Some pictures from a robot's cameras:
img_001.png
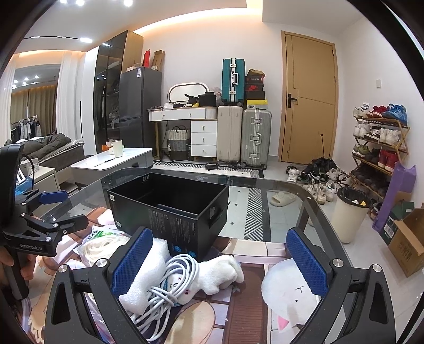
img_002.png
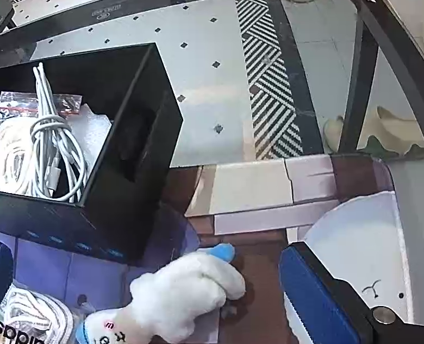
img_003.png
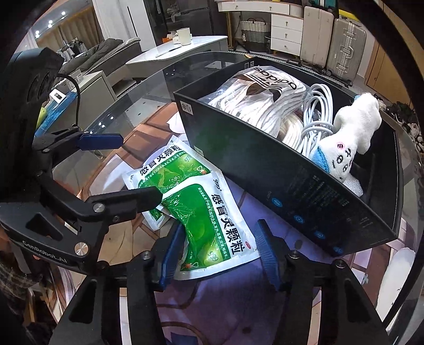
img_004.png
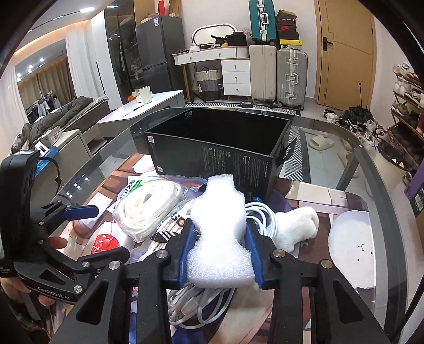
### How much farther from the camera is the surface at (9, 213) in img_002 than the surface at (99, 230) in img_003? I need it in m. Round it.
0.10 metres

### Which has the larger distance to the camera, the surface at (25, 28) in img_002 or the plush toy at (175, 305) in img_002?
the surface at (25, 28) in img_002

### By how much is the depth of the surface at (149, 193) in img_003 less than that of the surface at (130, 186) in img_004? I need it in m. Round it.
0.11 metres

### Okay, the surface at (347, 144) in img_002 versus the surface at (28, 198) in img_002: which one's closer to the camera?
the surface at (28, 198) in img_002

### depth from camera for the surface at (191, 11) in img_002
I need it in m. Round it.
1.08 metres

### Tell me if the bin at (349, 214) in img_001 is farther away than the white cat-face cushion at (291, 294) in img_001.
yes

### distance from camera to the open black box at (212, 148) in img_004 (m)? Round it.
0.16 metres

